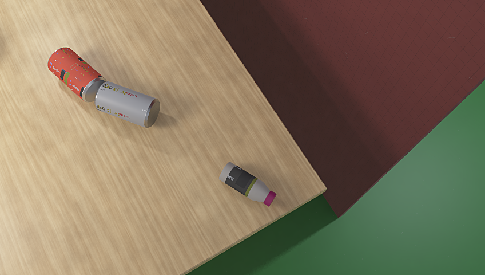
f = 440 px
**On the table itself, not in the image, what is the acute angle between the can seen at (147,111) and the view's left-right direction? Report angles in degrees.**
21

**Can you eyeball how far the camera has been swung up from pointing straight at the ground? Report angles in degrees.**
22

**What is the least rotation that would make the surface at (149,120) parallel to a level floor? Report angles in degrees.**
89

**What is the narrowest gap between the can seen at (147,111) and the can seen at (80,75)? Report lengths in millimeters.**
8

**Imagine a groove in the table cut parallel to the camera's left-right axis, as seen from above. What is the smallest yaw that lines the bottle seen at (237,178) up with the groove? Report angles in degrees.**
33

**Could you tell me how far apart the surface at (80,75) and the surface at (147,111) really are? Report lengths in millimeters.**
168

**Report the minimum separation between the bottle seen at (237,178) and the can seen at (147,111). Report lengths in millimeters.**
186

